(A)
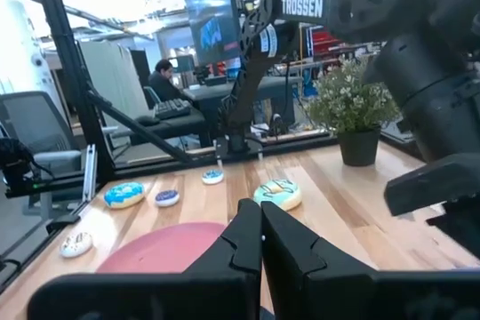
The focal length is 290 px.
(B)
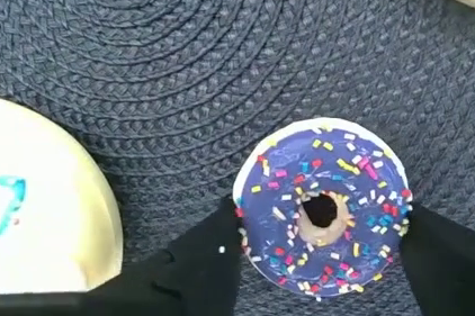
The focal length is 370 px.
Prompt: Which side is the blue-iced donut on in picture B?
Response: Right

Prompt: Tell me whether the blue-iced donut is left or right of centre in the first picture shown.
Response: Left

